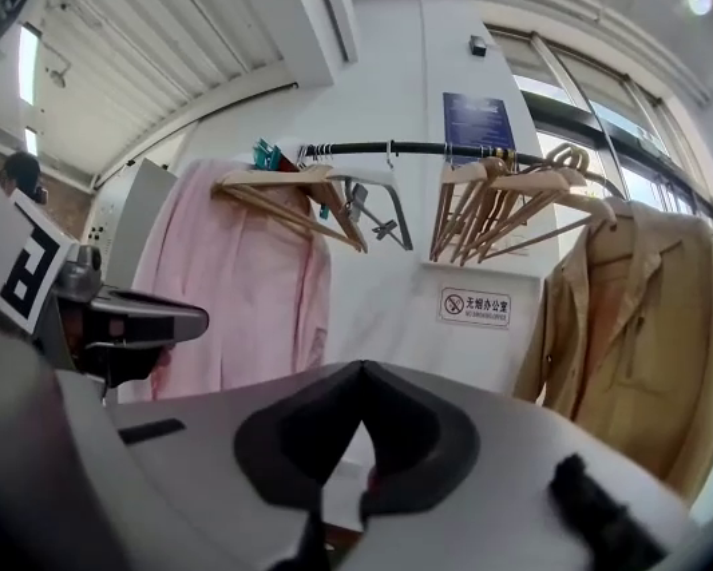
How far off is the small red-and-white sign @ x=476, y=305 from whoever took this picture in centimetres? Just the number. 61.9
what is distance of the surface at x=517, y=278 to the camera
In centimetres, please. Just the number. 59.0
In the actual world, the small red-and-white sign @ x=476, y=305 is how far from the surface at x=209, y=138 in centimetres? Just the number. 197.2
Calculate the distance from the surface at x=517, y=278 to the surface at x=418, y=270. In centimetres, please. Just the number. 35.5
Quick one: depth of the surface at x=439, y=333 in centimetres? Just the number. 63.9
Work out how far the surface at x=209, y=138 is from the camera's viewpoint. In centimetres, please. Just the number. 109.0
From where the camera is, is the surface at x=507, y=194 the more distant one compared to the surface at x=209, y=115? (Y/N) N
